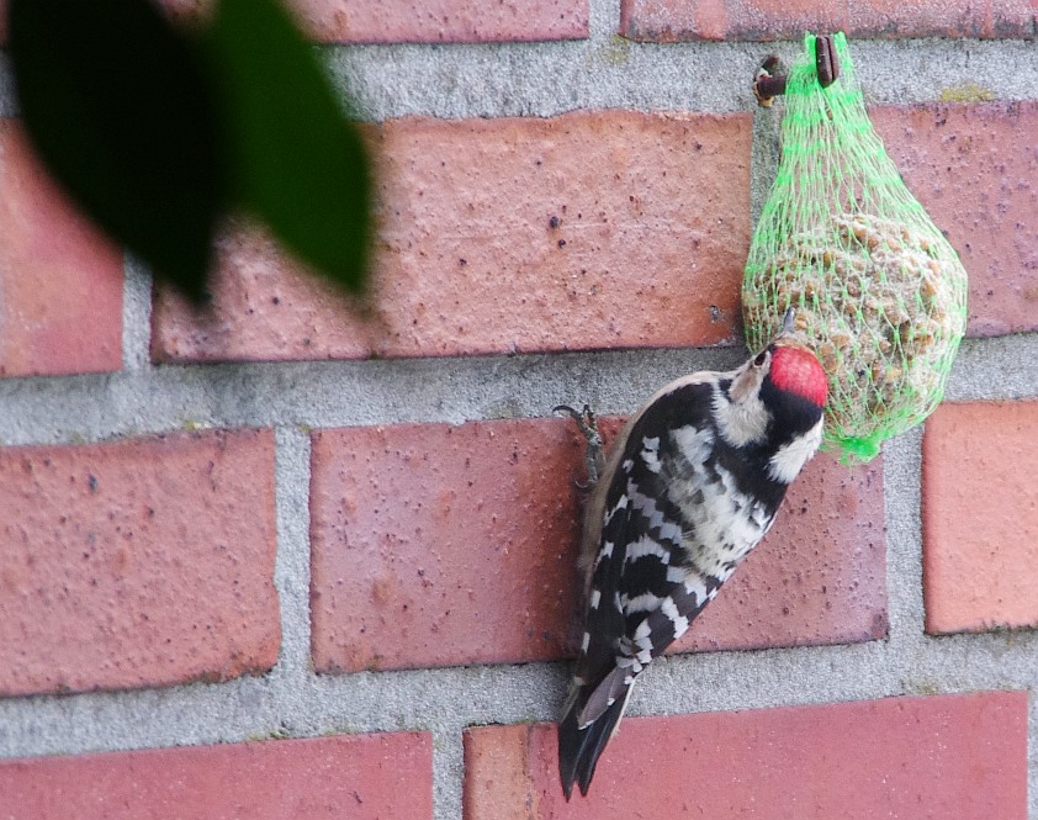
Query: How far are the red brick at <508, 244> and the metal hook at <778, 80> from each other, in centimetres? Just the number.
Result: 8.9
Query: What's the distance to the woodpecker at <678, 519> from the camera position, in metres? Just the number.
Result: 0.565
